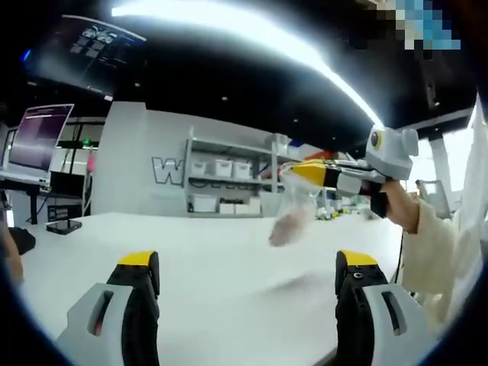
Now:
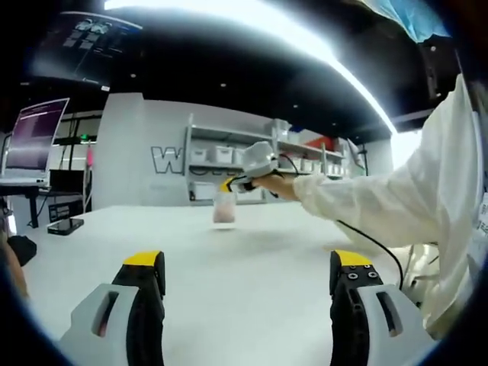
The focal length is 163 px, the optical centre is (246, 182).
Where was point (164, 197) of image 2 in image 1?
[163, 208]
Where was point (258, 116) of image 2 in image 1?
[258, 130]
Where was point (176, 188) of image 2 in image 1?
[175, 199]
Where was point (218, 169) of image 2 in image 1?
[217, 182]
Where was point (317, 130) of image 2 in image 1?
[317, 144]
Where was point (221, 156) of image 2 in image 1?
[221, 169]
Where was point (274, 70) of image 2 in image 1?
[275, 84]
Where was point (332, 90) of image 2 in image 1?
[332, 104]
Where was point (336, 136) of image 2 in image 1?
[336, 150]
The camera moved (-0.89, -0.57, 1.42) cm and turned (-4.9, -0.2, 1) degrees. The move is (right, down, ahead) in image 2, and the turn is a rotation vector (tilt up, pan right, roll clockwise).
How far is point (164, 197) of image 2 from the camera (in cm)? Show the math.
Same point in image 1: (163, 208)
Lens distortion: too large to triangulate
Estimated depth ≈ 134.0 cm
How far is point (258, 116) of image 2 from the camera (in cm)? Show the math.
Same point in image 1: (258, 130)
Lens distortion: small
With the camera's turn undone = (258, 130) rotated by (4.9, 0.2, -1) degrees = (258, 114)
Shift in y = 114 - 116 = -2 px, too small to triangulate
Estimated depth ≈ 347.2 cm
